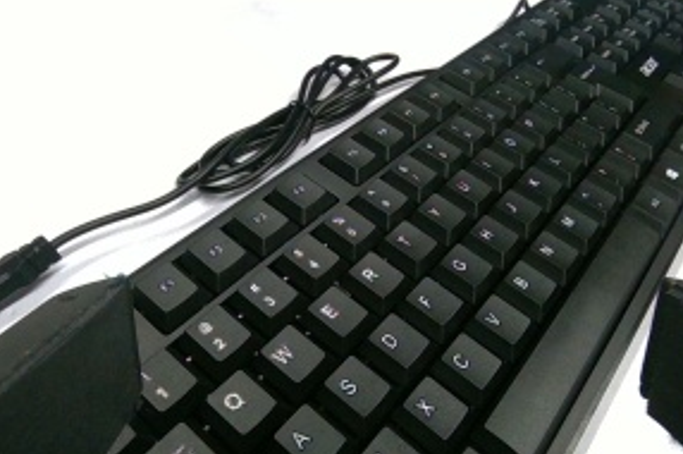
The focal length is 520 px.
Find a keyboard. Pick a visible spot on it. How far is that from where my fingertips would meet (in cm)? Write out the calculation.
Where the fingertips would meet: pixel (388, 294), depth ≈ 11.4 cm
Keyboard: pixel (388, 318), depth ≈ 15.3 cm
Ahead = object depth − fingertip depth = 15.3 − 11.4 = 3.9 cm
Right of the fingertips ≈ 0.3 cm
Down from the fingertips ≈ 1.0 cm
Total distance = √(ahead² + right² + down²) = √(3.9² + 0.3² + 1.0²) = 4.0 cm
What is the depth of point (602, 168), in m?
0.212
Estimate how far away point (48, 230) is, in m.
0.187
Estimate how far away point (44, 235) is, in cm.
18.5
